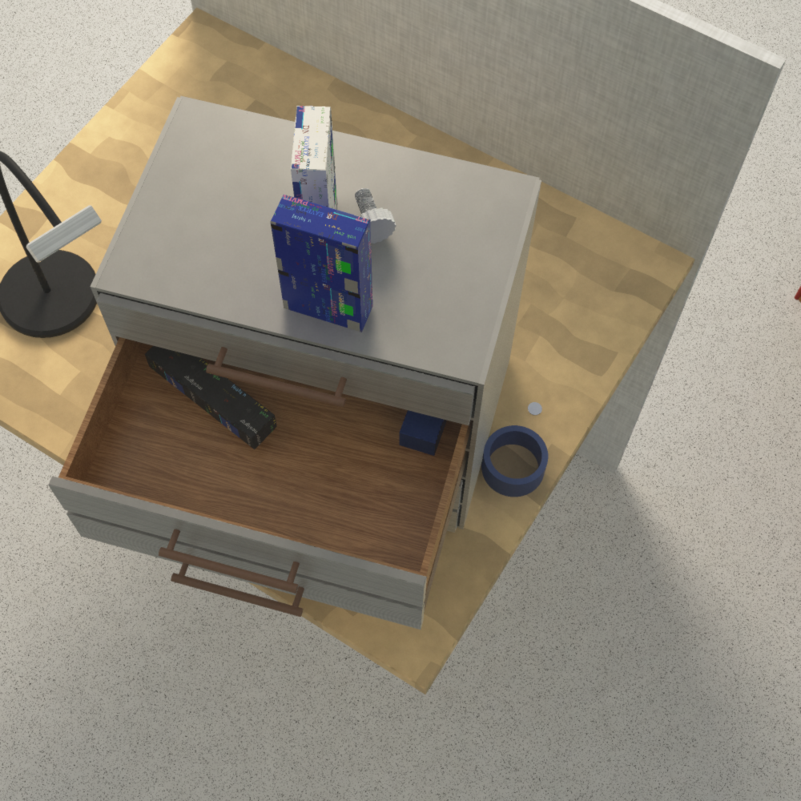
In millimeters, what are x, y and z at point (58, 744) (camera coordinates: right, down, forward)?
(-700, 703, 2514)

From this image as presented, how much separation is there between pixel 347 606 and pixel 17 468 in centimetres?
149.4

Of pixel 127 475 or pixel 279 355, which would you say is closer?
pixel 279 355

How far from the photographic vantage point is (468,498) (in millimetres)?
1722

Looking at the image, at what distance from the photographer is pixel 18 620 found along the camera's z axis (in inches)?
103.50

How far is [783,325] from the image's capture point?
2.961 meters

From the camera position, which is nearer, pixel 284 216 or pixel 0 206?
pixel 284 216

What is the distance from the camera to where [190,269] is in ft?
4.735

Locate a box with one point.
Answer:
(324,262)

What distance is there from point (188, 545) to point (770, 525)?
1.649m

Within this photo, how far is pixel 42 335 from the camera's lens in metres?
1.916

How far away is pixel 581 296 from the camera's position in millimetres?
1967

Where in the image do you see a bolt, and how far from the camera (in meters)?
[376, 216], 1.420 meters

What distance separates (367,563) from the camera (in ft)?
4.554

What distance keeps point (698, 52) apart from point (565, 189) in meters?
0.437

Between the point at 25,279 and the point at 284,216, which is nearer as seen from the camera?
the point at 284,216

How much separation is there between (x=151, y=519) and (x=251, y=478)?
0.465 ft

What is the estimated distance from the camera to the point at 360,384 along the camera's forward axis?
1.437 m

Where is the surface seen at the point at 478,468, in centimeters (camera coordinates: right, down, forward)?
(11.4, 10.0, 179.2)
